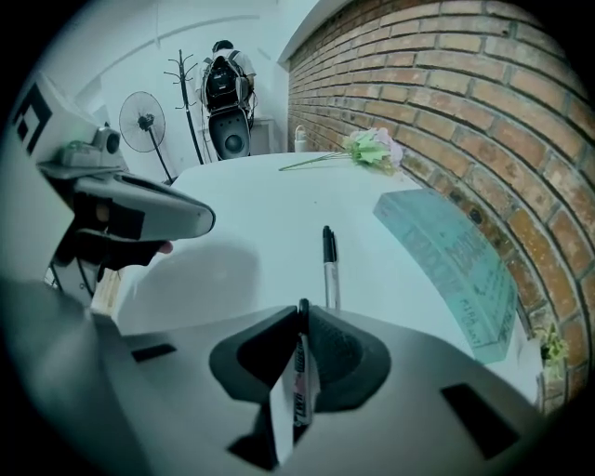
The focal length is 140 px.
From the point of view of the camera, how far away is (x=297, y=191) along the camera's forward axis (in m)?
0.227

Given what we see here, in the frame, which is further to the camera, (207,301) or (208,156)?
(208,156)

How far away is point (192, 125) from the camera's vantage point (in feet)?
3.827

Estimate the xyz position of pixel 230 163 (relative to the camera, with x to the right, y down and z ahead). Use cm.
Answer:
(-18.3, -18.5, 30.4)

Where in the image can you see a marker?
(299, 376)

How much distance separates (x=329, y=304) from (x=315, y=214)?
0.390 feet

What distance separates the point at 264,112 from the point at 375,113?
1.702 meters

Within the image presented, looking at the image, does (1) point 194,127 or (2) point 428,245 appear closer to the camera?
(2) point 428,245

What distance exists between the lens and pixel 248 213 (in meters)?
0.186

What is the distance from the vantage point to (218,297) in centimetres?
11.2

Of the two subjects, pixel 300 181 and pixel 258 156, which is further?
pixel 258 156

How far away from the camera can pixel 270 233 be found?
0.164 meters

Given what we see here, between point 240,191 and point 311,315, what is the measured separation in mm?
216

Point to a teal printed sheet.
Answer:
[456, 271]

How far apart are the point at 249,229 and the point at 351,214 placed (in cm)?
14.2

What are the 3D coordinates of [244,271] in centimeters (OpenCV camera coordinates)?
(-5.9, 3.4, 13.1)

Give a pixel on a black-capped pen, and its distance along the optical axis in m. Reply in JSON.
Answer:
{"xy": [327, 261], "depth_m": 0.135}

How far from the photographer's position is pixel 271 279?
5.01 inches

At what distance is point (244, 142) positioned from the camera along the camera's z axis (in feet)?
3.117

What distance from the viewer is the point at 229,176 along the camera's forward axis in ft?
0.846
